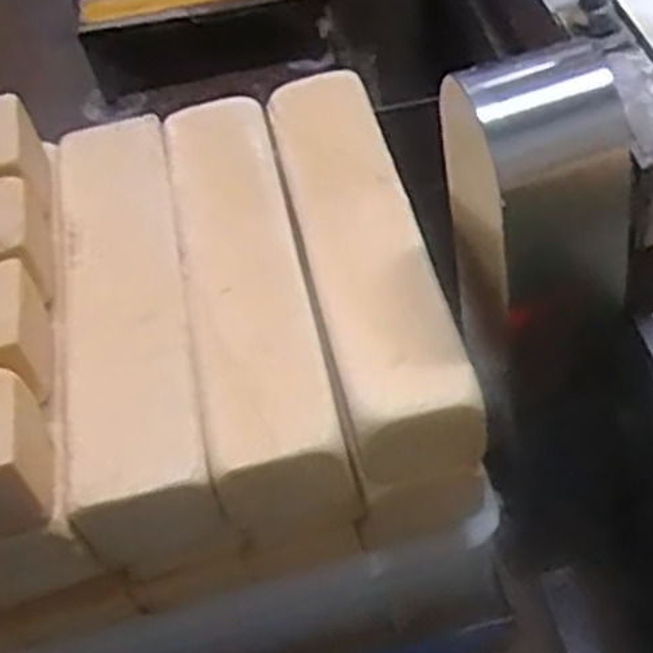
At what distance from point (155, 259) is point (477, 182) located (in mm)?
221

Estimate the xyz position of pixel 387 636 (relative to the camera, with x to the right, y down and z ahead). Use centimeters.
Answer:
(4.4, 22.7, 69.1)

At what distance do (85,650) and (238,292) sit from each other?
25.6cm

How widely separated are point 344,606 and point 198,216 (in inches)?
11.31

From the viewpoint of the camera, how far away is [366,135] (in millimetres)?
724

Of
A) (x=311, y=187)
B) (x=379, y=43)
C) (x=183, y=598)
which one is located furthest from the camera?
(x=379, y=43)

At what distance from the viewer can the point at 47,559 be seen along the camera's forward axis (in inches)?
21.63

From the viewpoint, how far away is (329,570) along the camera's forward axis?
2.078 ft

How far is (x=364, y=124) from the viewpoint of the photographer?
73.2 cm

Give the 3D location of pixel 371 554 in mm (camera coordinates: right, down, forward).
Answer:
(29, 151, 631)

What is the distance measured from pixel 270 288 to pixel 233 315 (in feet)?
0.098

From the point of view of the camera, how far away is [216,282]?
0.647m

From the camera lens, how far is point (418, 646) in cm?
70.8

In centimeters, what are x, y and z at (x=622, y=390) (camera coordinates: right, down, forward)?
(20.0, 4.3, 63.7)

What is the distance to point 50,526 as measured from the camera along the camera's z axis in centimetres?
53.5

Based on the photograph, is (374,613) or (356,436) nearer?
(356,436)

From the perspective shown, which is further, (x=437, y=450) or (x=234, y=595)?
(x=234, y=595)

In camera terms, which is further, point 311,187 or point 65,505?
point 311,187

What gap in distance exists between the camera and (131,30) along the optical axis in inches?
90.38

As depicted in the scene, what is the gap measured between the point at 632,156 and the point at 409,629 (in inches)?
14.62

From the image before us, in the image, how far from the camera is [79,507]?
53.9cm

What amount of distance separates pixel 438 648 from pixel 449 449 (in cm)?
22.3

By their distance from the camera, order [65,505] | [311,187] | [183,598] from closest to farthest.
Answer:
[65,505], [183,598], [311,187]
